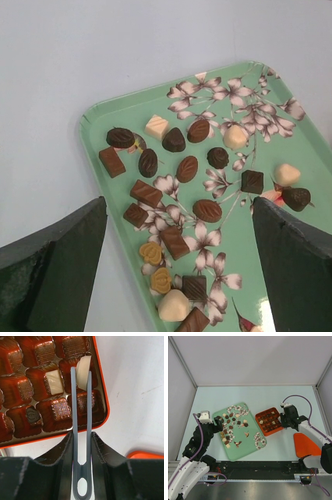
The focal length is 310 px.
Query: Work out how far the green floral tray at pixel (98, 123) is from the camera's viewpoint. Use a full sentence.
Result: The green floral tray at pixel (98, 123) sits 409 millimetres from the camera.
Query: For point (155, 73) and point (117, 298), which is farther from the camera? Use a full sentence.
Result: Between point (155, 73) and point (117, 298), the one lying at greater depth is point (155, 73).
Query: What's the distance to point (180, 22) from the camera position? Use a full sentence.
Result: The z-distance from the camera to point (180, 22) is 515 millimetres.
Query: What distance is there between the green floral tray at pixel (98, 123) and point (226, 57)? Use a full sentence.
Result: The real-world distance between the green floral tray at pixel (98, 123) and point (226, 57) is approximately 236 millimetres.
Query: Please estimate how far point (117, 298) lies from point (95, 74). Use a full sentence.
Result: The distance from point (117, 298) to point (95, 74) is 305 millimetres.
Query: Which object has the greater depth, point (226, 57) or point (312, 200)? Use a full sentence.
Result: Between point (312, 200) and point (226, 57), the one that lies farther from the camera is point (226, 57).
